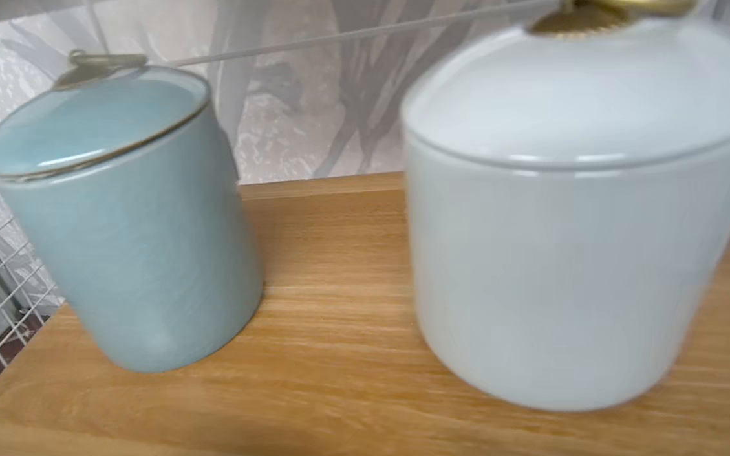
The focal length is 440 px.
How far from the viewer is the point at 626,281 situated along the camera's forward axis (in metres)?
0.104

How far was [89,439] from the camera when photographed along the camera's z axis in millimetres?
137

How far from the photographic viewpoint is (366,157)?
0.404m

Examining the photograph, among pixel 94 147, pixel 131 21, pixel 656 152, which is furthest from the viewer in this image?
pixel 131 21

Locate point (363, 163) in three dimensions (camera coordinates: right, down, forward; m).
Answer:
(-0.006, -0.053, 0.407)

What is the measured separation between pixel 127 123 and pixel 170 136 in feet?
0.041

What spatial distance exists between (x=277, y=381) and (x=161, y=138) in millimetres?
86

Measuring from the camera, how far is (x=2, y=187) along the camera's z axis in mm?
118

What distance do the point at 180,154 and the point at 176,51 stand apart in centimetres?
29.4

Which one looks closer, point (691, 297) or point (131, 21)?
point (691, 297)

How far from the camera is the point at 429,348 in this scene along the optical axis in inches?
6.20

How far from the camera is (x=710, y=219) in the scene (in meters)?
0.102

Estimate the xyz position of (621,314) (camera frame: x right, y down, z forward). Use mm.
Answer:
(56, 19, 109)

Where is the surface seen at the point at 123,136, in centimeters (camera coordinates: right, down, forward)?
(-7.0, -2.5, 11.8)

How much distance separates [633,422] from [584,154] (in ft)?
0.268

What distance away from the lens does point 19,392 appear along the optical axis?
0.155 m

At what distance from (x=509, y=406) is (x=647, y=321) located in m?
0.044

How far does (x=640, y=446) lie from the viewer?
12.5 cm

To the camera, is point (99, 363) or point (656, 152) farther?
point (99, 363)

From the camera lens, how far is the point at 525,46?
4.31 inches

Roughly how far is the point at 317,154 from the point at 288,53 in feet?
0.280

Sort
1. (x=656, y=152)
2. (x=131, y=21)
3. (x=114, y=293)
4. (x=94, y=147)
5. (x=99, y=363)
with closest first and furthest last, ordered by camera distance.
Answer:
(x=656, y=152), (x=94, y=147), (x=114, y=293), (x=99, y=363), (x=131, y=21)

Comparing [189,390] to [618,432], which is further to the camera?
[189,390]
